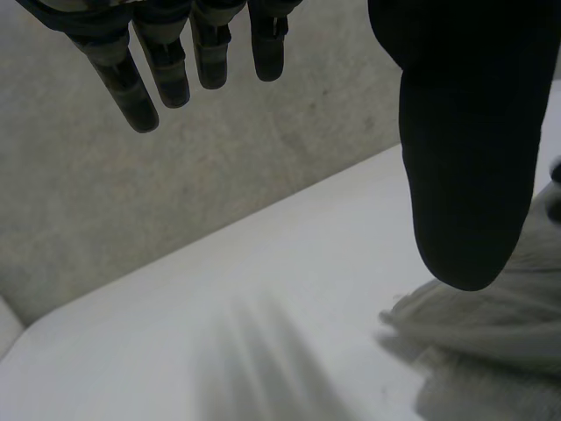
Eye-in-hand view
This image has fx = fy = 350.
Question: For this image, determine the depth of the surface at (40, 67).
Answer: 554 mm

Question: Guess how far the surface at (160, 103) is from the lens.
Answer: 619 mm

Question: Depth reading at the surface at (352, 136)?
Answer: 756 mm

